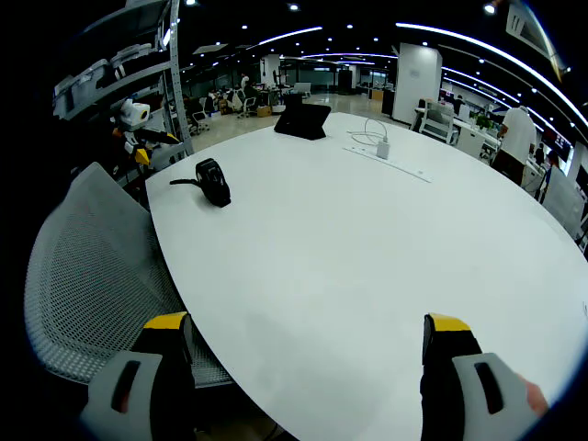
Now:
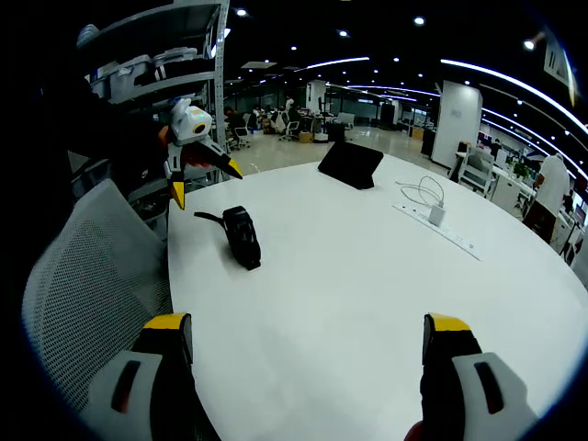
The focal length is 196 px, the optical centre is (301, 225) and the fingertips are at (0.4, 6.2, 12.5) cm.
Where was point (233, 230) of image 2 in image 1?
[206, 176]
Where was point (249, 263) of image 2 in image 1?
[222, 201]
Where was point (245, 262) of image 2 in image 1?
[218, 201]
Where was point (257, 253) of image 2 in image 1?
[227, 192]
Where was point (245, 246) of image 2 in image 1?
[217, 188]
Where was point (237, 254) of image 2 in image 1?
[211, 197]
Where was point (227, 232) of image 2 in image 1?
[201, 185]
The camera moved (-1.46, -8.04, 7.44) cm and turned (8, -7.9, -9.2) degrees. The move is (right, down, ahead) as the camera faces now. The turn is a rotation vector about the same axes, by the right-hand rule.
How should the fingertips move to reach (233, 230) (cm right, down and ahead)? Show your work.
In image 1: (206, 176)
Lens distortion: too large to triangulate
Depth: about 30.2 cm
Right of the camera: about -11.0 cm
Down from the camera: about 0.7 cm
From the fingertips = (right, down, depth) - fingertips = (-11.0, 0.7, 30.2) - (0.4, 6.2, 12.5) = (-11.4, -5.5, 17.7) cm
Between the fingers? no
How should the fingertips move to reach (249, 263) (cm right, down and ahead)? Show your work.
In image 1: (222, 201)
Lens distortion: too large to triangulate
Depth: about 31.9 cm
Right of the camera: about -8.9 cm
Down from the camera: about 6.4 cm
From the fingertips = (right, down, depth) - fingertips = (-8.9, 6.4, 31.9) - (0.4, 6.2, 12.5) = (-9.3, 0.2, 19.4) cm
Between the fingers? no
